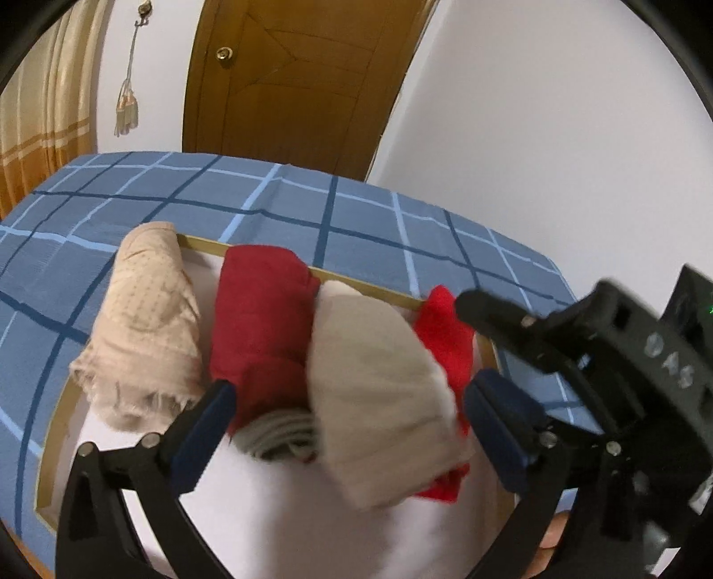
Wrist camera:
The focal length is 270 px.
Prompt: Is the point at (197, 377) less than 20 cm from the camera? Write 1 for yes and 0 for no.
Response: 1

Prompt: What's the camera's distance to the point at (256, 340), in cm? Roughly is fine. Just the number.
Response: 16

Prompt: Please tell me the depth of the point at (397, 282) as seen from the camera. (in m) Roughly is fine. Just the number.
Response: 0.30

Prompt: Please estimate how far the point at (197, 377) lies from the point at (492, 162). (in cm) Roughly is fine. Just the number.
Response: 90

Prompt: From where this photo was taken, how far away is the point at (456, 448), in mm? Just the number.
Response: 100

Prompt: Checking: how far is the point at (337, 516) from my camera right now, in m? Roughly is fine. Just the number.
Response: 0.14

